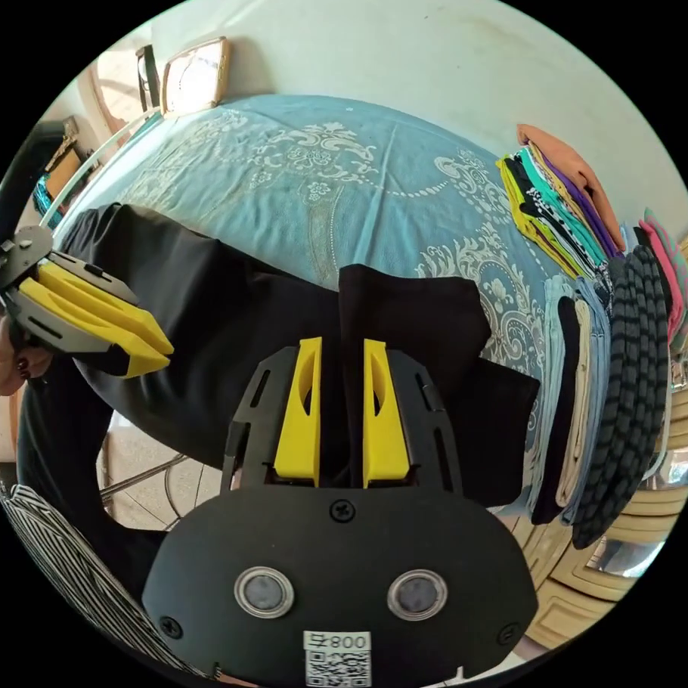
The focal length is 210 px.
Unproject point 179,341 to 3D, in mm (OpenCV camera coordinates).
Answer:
(-179, -4, 190)

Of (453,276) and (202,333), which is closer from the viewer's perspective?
(202,333)

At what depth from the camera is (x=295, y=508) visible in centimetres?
4.4

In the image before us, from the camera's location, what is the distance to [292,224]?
0.269 m

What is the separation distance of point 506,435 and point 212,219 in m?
0.531

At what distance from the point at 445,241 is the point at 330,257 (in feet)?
0.606

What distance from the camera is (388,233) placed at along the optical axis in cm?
27.9

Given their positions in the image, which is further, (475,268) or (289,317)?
(475,268)

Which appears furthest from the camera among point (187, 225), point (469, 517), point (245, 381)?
point (187, 225)

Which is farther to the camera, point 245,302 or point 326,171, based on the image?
point 326,171

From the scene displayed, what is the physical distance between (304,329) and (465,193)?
437mm

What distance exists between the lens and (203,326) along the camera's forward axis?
204 millimetres

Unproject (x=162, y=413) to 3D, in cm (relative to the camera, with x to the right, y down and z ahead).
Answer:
(-20.8, 7.8, 18.0)

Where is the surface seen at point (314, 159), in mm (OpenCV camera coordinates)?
(-57, -355, 318)

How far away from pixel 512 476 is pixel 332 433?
0.869 ft

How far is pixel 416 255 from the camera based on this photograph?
27.4 centimetres

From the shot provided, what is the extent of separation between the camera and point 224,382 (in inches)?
7.83

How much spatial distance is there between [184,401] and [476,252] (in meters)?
0.458

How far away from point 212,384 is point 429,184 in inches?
19.21

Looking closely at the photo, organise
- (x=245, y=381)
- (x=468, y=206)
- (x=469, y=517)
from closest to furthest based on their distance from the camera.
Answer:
(x=469, y=517) < (x=245, y=381) < (x=468, y=206)

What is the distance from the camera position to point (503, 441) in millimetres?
214

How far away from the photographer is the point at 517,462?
0.207m

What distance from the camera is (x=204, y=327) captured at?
20.5 cm
